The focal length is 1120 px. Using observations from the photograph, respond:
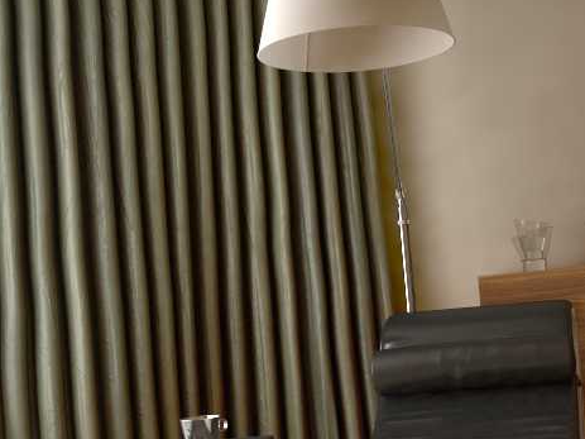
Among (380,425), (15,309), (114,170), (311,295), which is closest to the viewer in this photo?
(380,425)

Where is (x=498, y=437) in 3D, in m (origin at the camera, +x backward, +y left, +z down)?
(-2.93, -0.54, 0.58)

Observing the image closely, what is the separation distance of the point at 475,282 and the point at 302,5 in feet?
6.96

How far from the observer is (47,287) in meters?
3.51

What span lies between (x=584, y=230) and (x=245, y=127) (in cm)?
134

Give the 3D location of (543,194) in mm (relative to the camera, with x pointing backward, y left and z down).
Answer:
(-4206, -963, -96)

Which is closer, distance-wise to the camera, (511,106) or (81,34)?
(81,34)

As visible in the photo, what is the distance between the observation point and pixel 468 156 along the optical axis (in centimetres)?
429

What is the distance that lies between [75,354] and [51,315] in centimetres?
14

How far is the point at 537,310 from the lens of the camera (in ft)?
10.6

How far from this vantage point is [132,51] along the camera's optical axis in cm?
380

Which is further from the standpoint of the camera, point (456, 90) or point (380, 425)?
point (456, 90)

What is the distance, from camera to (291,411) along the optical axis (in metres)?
3.93

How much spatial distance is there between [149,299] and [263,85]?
869 millimetres

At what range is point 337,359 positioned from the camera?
4.00 meters

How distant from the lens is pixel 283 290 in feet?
13.0

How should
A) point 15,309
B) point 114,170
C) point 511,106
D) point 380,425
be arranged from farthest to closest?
point 511,106 → point 114,170 → point 15,309 → point 380,425

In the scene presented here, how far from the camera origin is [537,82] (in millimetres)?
4235

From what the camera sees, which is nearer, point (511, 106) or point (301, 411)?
point (301, 411)

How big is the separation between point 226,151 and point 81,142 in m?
0.51

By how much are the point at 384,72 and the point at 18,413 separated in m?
1.51

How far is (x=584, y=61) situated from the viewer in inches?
165

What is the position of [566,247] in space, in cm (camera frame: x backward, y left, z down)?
(-417, -104, 11)
